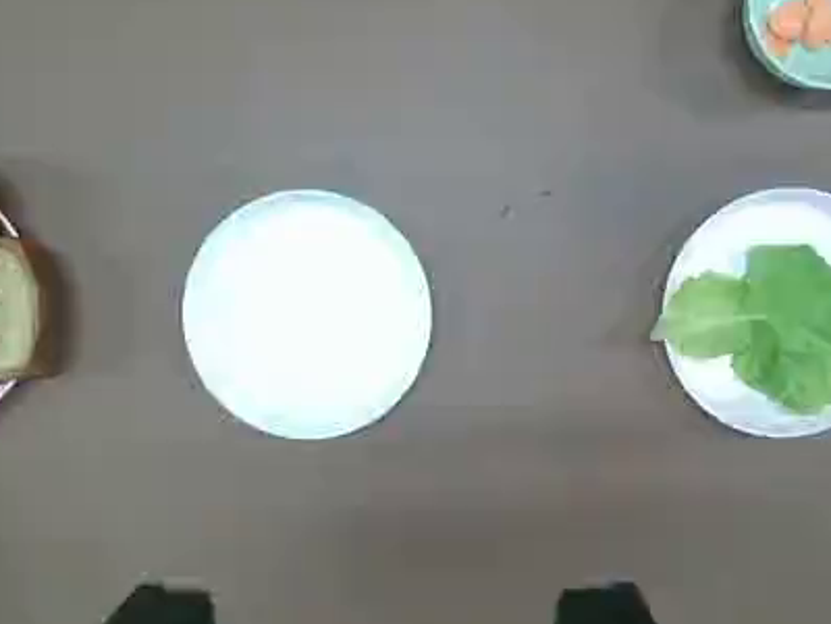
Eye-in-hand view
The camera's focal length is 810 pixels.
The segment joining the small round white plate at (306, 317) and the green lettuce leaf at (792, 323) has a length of 0.363 m.
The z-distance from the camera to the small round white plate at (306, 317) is 0.604 m.
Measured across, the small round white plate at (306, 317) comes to 0.184 m.
